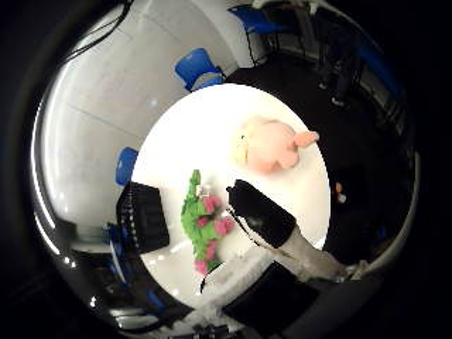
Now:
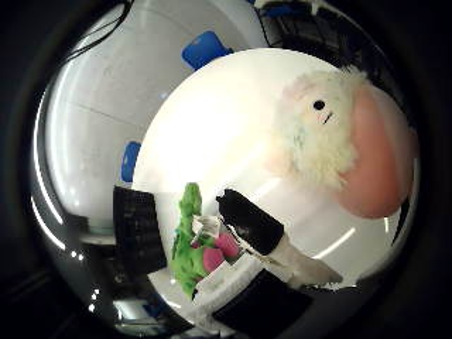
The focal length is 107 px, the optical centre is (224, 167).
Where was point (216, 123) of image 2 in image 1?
[207, 139]
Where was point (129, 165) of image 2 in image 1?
[124, 170]
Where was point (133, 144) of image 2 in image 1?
[127, 150]
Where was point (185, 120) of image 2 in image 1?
[185, 135]
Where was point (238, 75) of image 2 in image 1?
[220, 107]
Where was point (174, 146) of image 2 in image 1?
[177, 152]
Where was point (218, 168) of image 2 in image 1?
[208, 165]
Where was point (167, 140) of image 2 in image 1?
[169, 148]
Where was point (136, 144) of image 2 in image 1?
[131, 150]
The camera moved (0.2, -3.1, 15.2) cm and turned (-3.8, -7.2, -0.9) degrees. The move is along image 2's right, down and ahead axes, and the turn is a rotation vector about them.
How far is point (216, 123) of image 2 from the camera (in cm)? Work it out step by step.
Match in image 1: (207, 139)
Lens distortion: small
Without the rotation = (207, 139) rotated by (3.8, 7.2, 0.9) degrees = (221, 131)
Disparity in y = 131 - 123 = 8 px, too small to triangulate
Estimated depth ≈ 20.6 cm
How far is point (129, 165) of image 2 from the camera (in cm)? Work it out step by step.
Match in image 1: (124, 170)
Lens distortion: too large to triangulate
Estimated depth ≈ 87.2 cm
